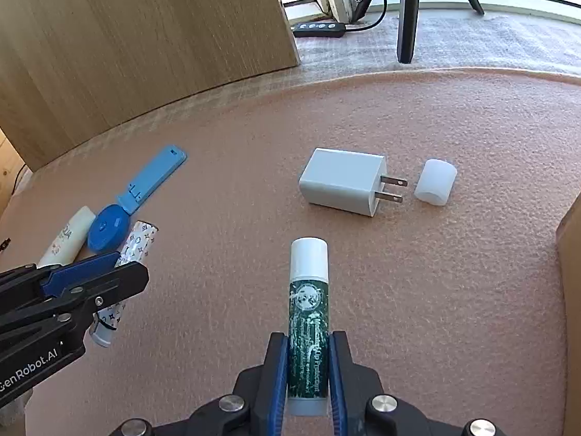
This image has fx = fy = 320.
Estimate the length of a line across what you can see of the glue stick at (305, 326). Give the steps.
True size ≈ 1.4 cm
Edges: (289, 326), (328, 327)
Size in the image = √((328 - 289)² + (327 - 326)²) = 39 px
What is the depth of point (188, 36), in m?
0.273
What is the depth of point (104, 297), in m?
0.141
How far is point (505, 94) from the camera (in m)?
0.213
